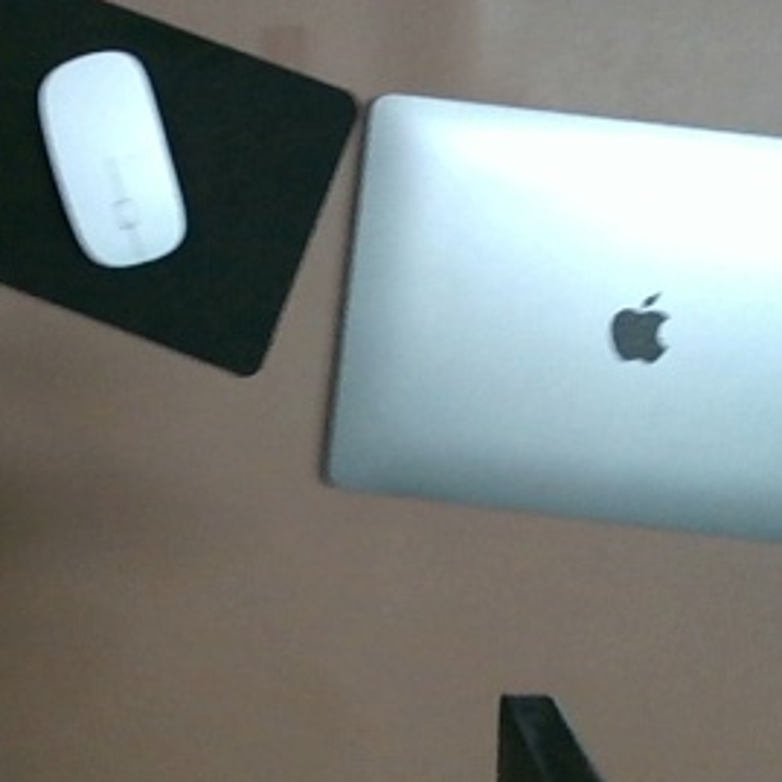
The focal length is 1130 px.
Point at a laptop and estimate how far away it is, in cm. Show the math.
Pixel: (620, 321)
Edge pixels: (615, 522), (663, 127)
Apparent span = √((663 - 615)² + (522 - 127)²) = 398 px
Actual span ≈ 20.9 cm
Distance from the camera = focal length × actual span / apparent span = 1130 × 20.9 / 398 = 59.3 cm
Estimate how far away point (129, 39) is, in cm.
59.5
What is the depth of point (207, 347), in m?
0.608
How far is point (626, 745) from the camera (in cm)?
61.4
